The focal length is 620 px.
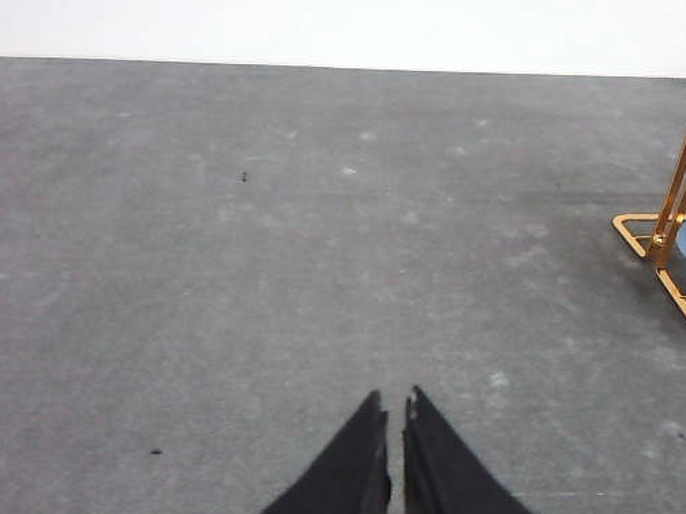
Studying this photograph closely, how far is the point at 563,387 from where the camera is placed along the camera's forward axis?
28.4 centimetres

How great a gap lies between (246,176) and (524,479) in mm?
308

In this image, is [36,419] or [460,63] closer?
[36,419]

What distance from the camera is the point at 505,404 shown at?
0.276 metres

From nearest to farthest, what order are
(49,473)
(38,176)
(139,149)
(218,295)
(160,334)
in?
1. (49,473)
2. (160,334)
3. (218,295)
4. (38,176)
5. (139,149)

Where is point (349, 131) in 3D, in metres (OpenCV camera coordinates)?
(0.006, -0.111, 0.549)

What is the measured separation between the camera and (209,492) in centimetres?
24.0

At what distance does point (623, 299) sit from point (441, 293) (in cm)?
10.5

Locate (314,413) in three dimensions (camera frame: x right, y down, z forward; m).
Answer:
(-0.012, 0.069, 0.273)

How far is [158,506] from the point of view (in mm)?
236

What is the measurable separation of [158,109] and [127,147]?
0.088 meters

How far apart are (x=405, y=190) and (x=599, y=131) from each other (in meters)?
0.226

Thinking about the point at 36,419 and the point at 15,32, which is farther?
the point at 15,32

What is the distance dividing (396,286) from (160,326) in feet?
0.416

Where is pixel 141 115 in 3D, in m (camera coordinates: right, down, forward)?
(-0.177, -0.125, 0.568)

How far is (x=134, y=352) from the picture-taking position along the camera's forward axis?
0.307m

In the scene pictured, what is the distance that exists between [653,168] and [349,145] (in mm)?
252

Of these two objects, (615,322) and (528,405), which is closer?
(528,405)

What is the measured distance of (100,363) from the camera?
301 millimetres

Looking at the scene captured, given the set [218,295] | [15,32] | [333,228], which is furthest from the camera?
[15,32]

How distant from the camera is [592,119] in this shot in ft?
1.918

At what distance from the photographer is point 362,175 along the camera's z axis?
18.72 inches

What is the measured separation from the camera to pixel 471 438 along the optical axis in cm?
26.0
